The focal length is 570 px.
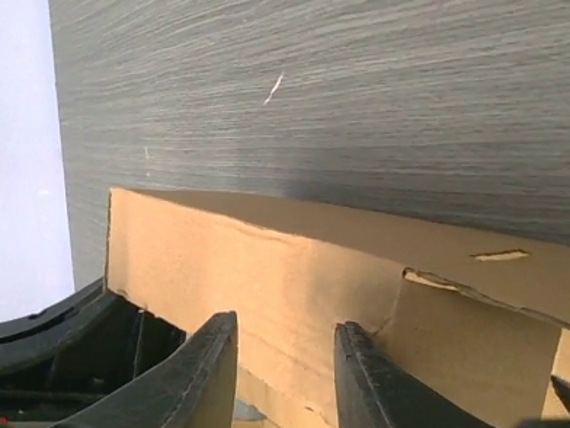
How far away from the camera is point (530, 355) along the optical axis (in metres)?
0.15

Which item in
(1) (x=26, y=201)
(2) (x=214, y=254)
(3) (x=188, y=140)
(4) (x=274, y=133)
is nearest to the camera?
(2) (x=214, y=254)

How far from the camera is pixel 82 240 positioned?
65.0cm

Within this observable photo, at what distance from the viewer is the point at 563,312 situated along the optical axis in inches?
4.66

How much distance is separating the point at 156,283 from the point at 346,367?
13.9 centimetres

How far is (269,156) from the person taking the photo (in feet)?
1.11

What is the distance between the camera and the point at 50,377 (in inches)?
9.71

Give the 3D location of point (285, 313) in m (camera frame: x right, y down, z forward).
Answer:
(0.000, 0.030, 0.169)

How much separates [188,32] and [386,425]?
1.212ft

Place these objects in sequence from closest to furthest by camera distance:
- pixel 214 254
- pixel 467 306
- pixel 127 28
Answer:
pixel 467 306
pixel 214 254
pixel 127 28

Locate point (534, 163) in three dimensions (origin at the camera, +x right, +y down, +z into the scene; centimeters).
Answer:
(9.1, -1.8, 20.7)

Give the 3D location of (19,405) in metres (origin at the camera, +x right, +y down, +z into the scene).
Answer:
(-0.112, 0.080, 0.234)

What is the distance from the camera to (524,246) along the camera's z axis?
19.0 centimetres

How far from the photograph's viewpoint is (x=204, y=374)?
100 millimetres

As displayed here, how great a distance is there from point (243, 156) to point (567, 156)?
0.21 metres

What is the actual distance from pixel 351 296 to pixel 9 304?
670 mm

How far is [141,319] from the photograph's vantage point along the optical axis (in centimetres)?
27.5

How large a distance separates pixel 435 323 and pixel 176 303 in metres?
0.12

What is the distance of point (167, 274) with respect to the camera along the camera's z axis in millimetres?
228

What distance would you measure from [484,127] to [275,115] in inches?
5.46

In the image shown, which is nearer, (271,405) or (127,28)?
(271,405)

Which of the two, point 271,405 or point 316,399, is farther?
point 271,405

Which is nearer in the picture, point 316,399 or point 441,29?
point 316,399
